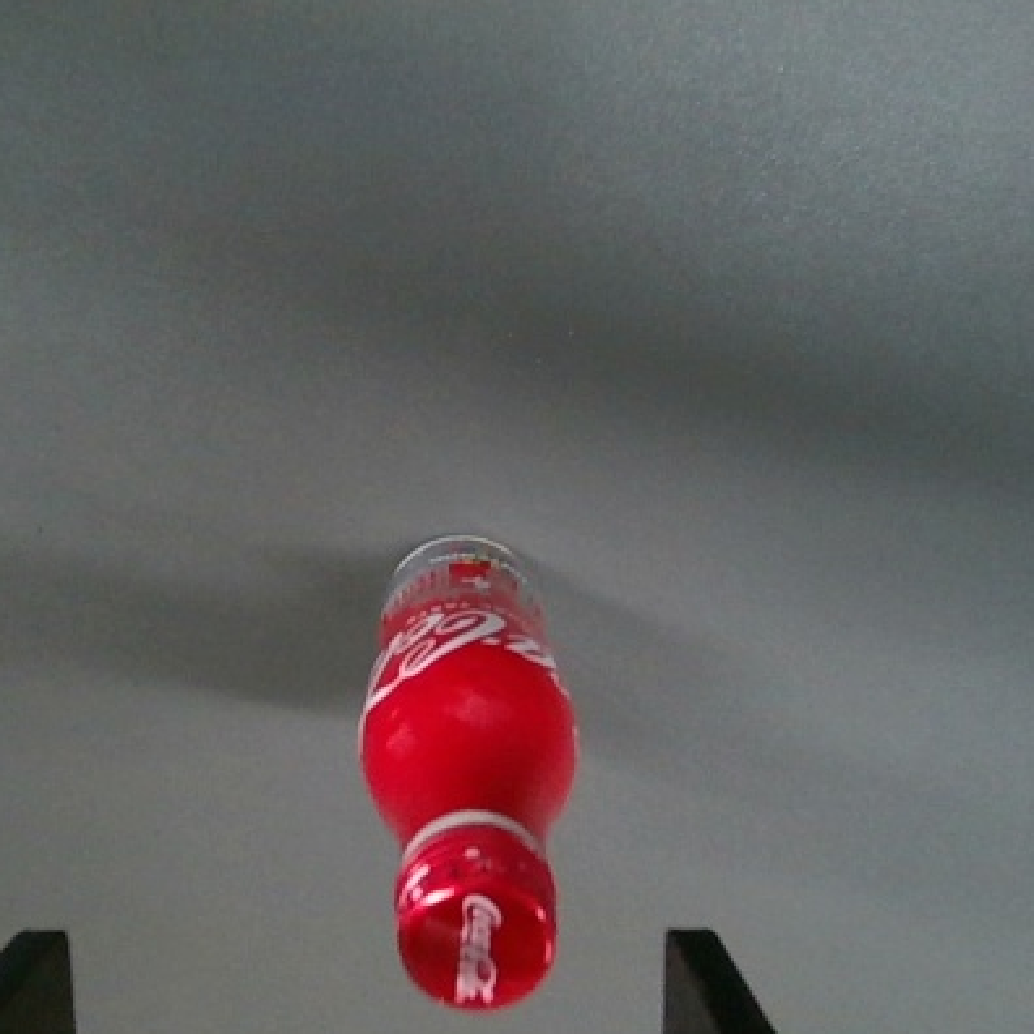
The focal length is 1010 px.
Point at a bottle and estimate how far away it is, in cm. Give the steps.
Position in the image: (468, 719)
Edge pixels: (364, 772), (573, 772)
Apparent span = 573 - 364 = 209 px
Physical span ≈ 4.5 cm
Distance from the camera = focal length × physical span / apparent span = 1010 × 4.5 / 209 = 21.7 cm
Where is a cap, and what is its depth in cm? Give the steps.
Position in the image: (473, 889)
Edge pixels: (476, 826), (476, 1009)
Apparent span = 1009 - 826 = 183 px
Physical span ≈ 3.0 cm
Distance from the camera = focal length × physical span / apparent span = 1010 × 3.0 / 183 = 16.6 cm
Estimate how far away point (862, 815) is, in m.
0.351
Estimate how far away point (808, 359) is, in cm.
30.7
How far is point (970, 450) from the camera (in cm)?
31.4
